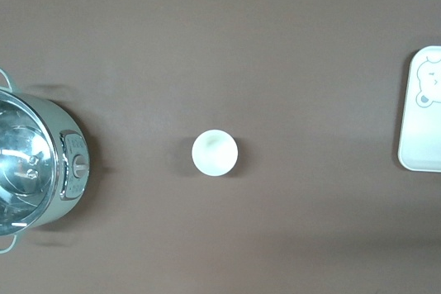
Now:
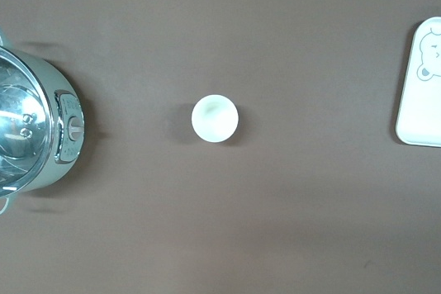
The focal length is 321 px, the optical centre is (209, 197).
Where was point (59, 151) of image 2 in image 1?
[64, 188]
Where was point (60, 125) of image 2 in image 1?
[65, 162]
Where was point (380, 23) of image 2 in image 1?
[375, 53]
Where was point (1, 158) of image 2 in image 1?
[11, 196]
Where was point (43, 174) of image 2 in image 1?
[50, 210]
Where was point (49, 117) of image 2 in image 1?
[54, 157]
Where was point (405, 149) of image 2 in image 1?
[409, 175]
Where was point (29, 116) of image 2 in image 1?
[35, 157]
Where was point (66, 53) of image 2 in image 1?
[72, 93]
